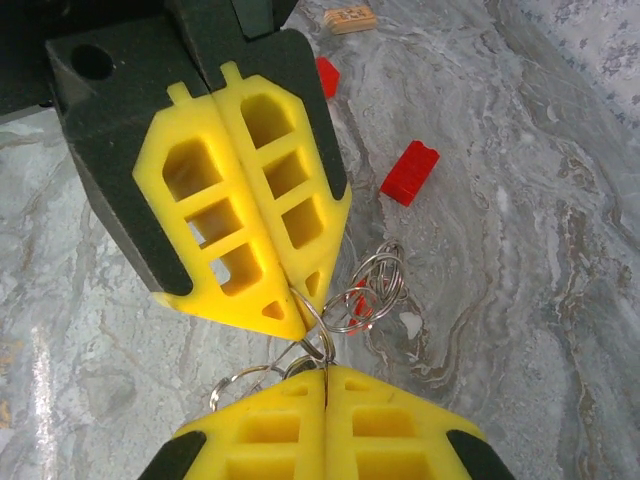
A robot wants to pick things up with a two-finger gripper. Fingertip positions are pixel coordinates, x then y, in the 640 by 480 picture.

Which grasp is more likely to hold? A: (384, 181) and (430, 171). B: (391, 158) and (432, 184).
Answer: B

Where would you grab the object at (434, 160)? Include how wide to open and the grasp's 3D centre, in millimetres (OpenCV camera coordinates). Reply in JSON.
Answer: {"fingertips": [[384, 162], [431, 190]], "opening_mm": 53, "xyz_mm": [84, -62, 380]}

